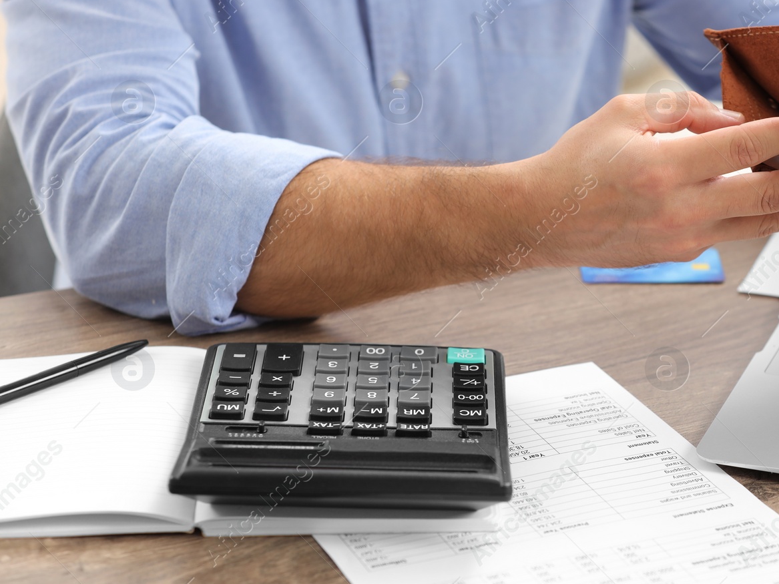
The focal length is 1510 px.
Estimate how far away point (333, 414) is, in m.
0.714
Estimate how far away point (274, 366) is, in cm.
74.3
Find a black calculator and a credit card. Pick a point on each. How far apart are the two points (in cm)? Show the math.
Black calculator: pixel (346, 426), depth ~ 70.7 cm
Credit card: pixel (662, 271), depth ~ 92.4 cm
Gap in the image plane ~ 18.0 cm
Depth gap = 92.4 - 70.7 = 21.7 cm
Total distance = sqrt(gap in the image plane**2 + depth gap**2) = sqrt(18.0**2 + 21.7**2) = 28.2 cm
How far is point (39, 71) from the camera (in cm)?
92.0
